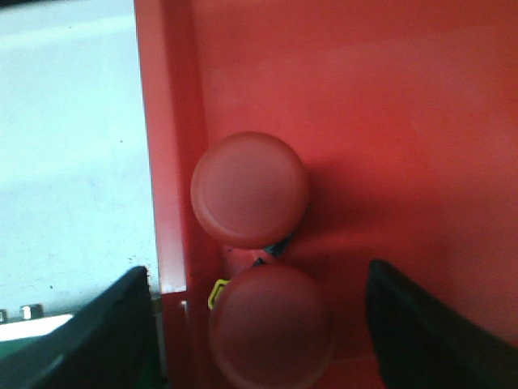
Required end-effector translation to the red tray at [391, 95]? (in cm) 6.5cm right; 4.2cm up; 11.1cm forward
